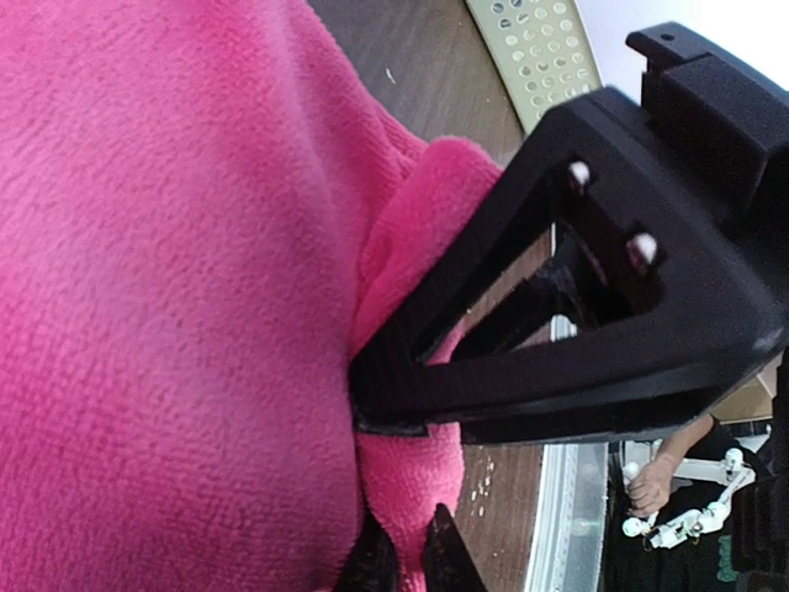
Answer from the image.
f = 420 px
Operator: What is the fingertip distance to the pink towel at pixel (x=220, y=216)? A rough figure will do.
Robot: 3in
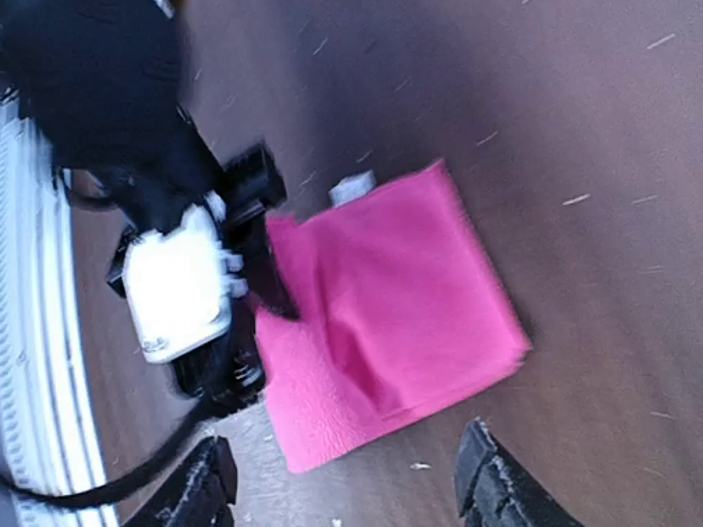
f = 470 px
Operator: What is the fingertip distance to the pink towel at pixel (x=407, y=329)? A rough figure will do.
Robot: 9in
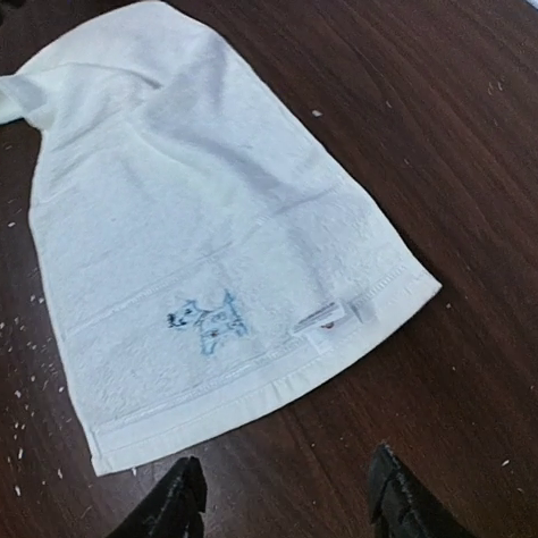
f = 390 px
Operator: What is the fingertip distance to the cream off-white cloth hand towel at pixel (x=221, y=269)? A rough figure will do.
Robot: 6in
